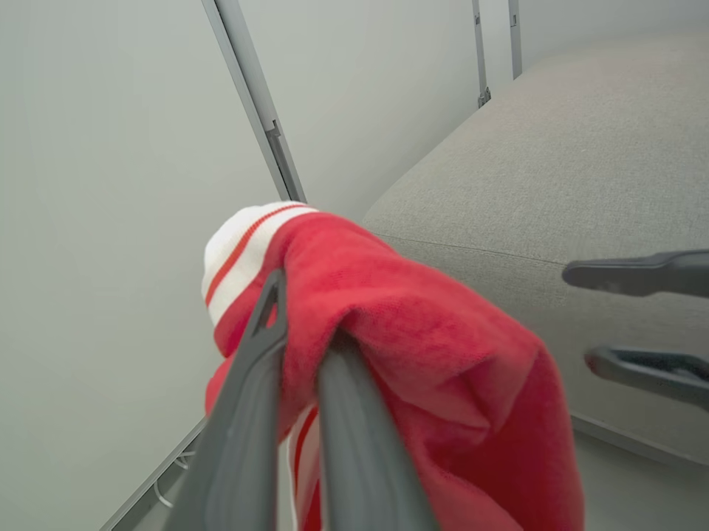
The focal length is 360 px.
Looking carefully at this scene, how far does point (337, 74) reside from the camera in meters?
0.853

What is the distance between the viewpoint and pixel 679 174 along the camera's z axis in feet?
1.459

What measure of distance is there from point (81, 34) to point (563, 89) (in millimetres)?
864

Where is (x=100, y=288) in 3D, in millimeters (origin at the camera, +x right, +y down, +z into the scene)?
(-388, 37, 508)

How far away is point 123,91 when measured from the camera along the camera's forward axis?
0.491m

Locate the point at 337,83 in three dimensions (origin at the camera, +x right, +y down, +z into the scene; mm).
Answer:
(-41, -438, 854)

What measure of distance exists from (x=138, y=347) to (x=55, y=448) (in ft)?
0.605

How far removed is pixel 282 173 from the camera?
77.1 centimetres

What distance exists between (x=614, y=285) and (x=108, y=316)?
0.616 m

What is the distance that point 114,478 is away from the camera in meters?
0.567

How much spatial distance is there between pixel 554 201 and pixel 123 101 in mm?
614

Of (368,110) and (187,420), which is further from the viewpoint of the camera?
(368,110)

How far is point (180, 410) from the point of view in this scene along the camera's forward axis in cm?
65.2

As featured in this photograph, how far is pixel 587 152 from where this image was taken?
0.532 m

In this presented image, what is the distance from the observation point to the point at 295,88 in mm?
755

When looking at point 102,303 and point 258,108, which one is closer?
point 102,303

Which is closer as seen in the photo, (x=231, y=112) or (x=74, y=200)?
(x=74, y=200)

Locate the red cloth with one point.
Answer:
(410,310)
